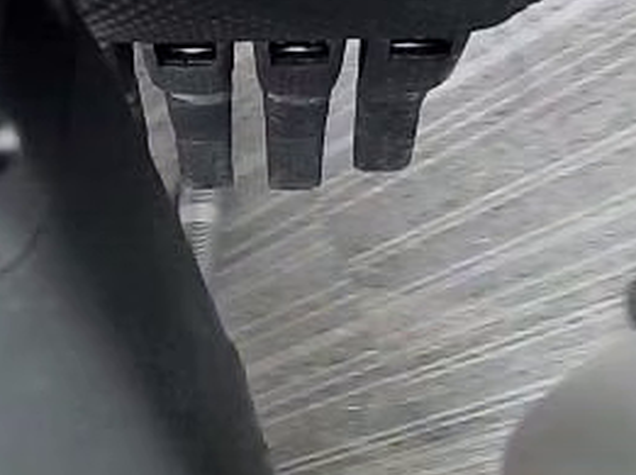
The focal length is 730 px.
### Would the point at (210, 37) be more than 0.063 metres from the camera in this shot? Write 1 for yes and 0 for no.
1

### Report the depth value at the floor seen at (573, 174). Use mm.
About 605 millimetres

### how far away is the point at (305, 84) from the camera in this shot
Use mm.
About 140 millimetres

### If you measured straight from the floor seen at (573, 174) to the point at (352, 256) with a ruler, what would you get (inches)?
About 8.1 inches

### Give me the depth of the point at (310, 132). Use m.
About 0.161 metres

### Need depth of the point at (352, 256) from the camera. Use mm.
About 700 millimetres

